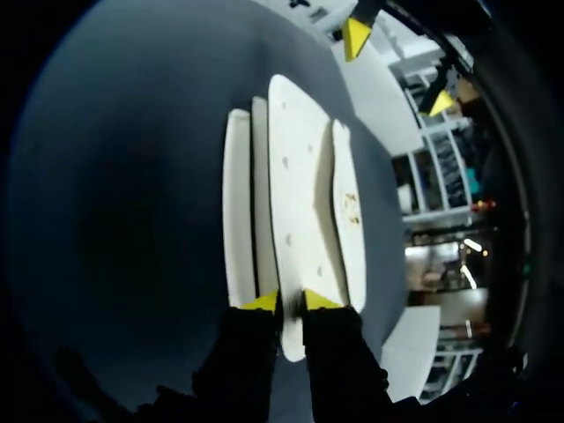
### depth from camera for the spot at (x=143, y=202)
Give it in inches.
3.6 in

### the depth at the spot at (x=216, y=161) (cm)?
13.6 cm

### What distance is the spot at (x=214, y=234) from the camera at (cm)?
12.8 cm

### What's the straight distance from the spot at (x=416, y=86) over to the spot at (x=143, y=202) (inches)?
158.8 in

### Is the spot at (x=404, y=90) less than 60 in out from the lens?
No

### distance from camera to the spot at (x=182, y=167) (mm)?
115 mm

